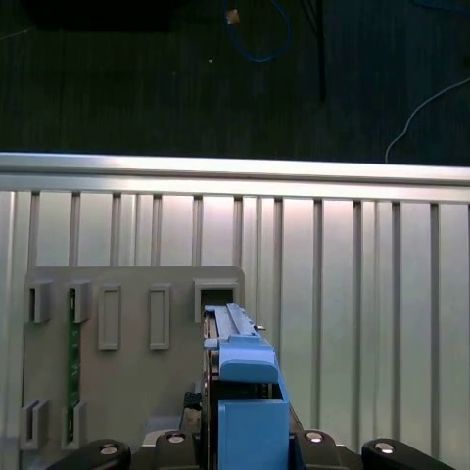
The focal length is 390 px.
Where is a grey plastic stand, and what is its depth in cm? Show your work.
Pixel: (138, 315)
Opposite edges: (132, 267), (132, 446)
Apparent size = 446 - 267 = 179 px
Real size ≈ 16.4 cm
Depth = focal length · real size / apparent size = 390 · 16.4 / 179 = 35.7 cm
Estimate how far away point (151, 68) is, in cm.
122.2
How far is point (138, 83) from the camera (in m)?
1.217
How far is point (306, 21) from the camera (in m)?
1.247
